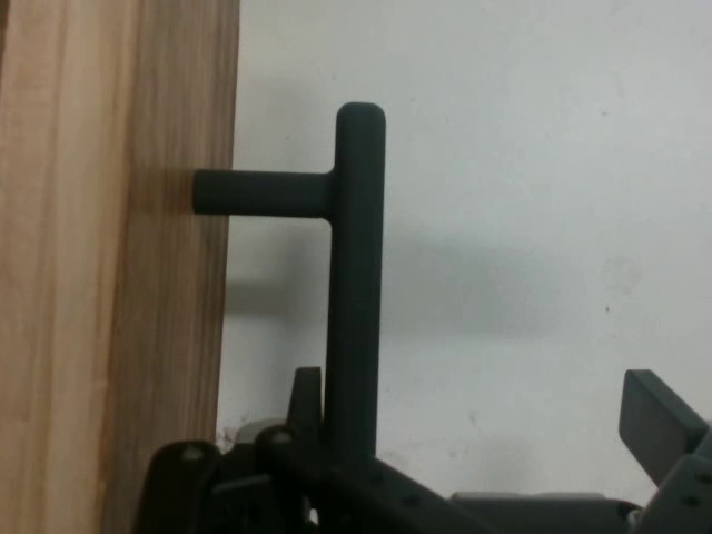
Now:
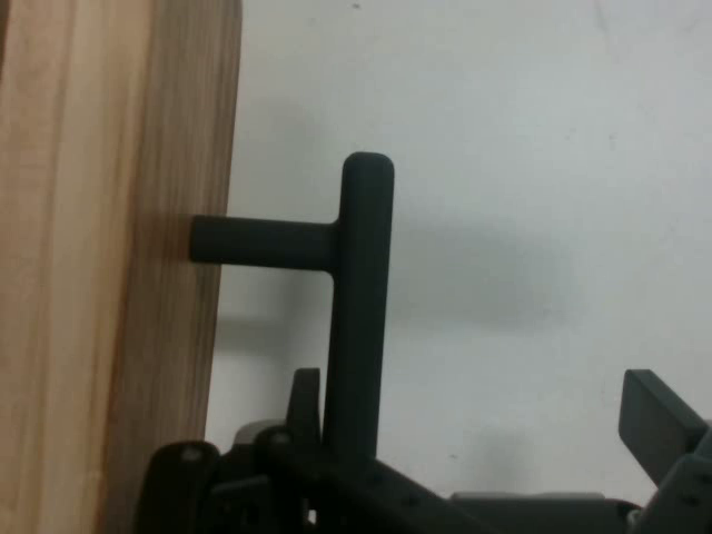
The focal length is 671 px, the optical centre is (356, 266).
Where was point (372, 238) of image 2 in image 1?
moved
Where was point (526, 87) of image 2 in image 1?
out of view
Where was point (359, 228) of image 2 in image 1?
moved
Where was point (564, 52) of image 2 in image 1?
out of view
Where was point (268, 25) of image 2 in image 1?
out of view
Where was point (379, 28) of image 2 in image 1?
out of view
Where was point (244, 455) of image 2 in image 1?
on the gripper
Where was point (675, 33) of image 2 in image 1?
out of view
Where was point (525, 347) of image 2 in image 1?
out of view
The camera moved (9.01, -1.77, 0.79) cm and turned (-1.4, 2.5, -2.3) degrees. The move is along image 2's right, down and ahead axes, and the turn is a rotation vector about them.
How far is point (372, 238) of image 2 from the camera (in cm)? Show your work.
Same point in image 1: it moved, so can't triangulate
Depth by eye ≈ 15.7 cm
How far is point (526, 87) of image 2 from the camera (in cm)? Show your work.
Same point in image 1: out of view, so can't triangulate
Depth by eye ≈ 26.9 cm
